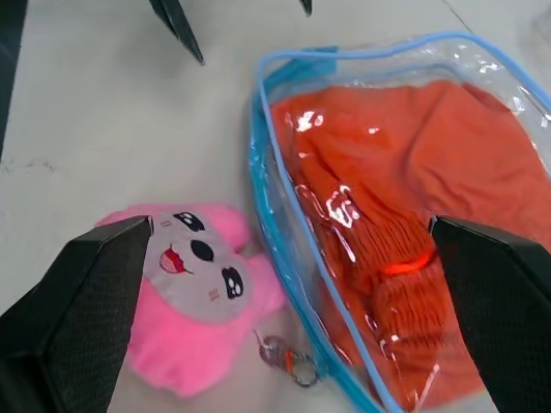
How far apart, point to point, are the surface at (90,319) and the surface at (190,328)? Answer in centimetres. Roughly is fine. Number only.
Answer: 10
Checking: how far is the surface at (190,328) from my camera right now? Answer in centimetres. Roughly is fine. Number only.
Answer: 17
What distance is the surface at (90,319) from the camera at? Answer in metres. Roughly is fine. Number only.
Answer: 0.07
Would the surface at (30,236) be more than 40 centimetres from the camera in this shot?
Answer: Nope
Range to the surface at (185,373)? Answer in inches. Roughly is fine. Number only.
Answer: 7
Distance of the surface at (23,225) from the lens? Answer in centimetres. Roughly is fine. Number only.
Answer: 25
